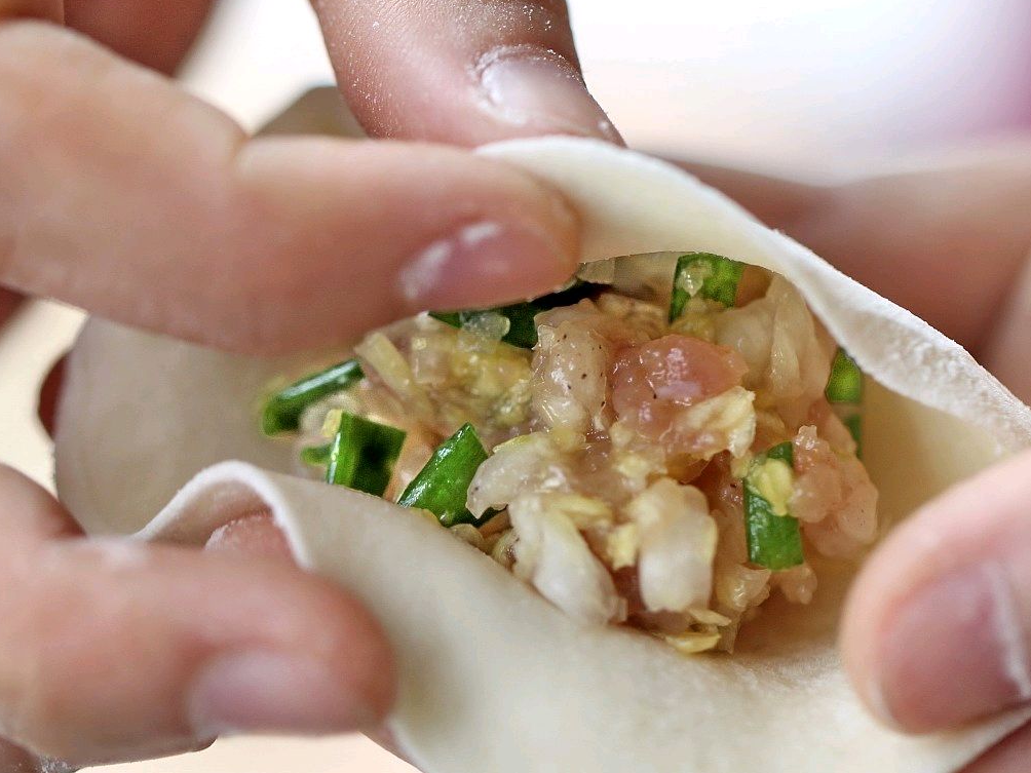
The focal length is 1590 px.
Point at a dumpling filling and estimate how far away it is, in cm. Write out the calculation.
Pixel: (613, 440)
Endpoints: (268, 401), (864, 470)
Apparent size = √((864 - 268)² + (470 - 401)²) = 600 px
Actual size ≈ 4.0 cm
Distance = focal length · actual size / apparent size = 1590 · 4.0 / 600 = 10.6 cm
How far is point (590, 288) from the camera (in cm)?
11.2
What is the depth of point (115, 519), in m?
0.12
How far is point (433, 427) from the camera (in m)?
0.11
